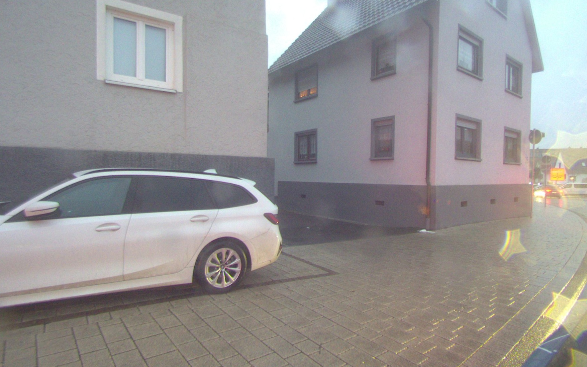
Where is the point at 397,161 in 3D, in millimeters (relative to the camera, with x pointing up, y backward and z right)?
(724, -11256, 3478)

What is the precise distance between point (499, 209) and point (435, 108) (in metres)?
5.40

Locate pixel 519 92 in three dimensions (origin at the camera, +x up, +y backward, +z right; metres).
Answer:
(3.63, -14.18, 9.41)

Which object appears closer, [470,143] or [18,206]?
[18,206]

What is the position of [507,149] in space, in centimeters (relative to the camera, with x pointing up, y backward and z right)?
(133, -1400, 882)

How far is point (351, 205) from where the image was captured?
41.8ft

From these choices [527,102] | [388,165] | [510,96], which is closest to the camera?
[388,165]

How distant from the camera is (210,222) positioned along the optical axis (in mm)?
3917

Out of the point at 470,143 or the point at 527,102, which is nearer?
the point at 470,143

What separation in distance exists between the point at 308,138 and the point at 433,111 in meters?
6.12

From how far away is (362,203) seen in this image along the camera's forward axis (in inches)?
487

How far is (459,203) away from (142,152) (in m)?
9.57

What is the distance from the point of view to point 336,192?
1335 centimetres

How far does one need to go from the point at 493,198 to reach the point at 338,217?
19.2 feet

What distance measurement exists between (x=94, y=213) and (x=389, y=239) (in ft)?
21.6

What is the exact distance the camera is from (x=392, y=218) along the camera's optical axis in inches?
444

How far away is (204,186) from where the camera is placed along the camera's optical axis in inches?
158

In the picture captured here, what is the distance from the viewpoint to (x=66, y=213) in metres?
3.14

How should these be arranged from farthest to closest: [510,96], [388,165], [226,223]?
[510,96]
[388,165]
[226,223]

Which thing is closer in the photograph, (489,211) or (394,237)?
(394,237)

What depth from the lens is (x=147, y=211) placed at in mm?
3596

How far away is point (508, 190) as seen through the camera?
525 inches

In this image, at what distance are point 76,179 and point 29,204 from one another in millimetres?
476
